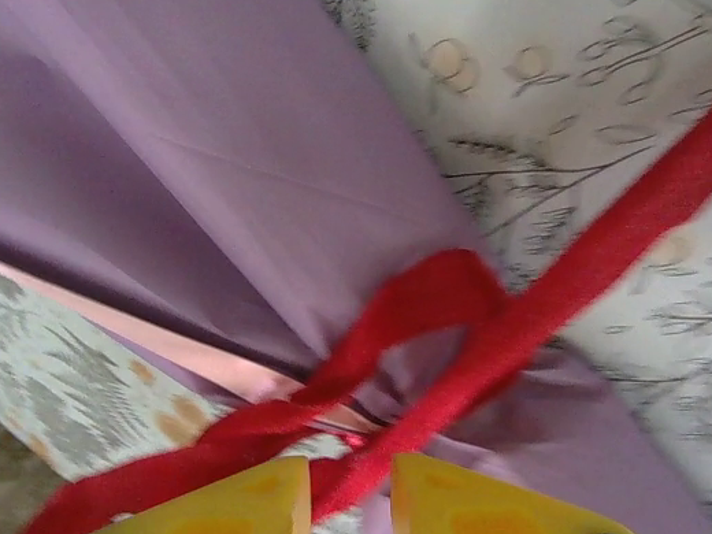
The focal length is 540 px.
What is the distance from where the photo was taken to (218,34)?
10.6 cm

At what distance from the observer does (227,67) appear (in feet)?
0.351

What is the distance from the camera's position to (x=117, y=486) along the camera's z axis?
0.144 meters

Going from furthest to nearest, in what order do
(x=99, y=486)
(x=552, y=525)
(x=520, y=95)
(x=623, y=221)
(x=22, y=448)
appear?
(x=22, y=448) > (x=99, y=486) > (x=520, y=95) > (x=623, y=221) > (x=552, y=525)

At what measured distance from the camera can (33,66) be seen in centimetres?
12.4

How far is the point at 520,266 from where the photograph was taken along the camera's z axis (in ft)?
0.497

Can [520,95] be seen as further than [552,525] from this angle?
Yes

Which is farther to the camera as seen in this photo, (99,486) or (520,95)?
(99,486)

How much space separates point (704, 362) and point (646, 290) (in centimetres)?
2.6

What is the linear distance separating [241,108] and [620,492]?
128 mm

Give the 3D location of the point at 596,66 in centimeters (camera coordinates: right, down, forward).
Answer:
(5.1, -4.3, 11.5)

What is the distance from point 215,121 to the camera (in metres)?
0.107

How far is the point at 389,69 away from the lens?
13.8 centimetres

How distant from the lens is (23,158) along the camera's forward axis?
0.121 metres

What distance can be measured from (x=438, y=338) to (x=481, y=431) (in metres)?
0.029

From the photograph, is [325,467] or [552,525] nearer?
[552,525]

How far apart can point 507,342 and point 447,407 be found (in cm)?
2.1

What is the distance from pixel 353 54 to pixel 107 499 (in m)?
0.133

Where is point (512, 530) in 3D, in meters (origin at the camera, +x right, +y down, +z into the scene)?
(0.021, 0.035, 0.069)

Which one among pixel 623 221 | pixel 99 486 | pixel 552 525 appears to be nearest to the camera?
pixel 552 525

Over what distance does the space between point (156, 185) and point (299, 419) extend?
0.067 metres

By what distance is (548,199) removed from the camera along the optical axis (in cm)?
13.7

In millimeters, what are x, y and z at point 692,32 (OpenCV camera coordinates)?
(65, -45, 104)
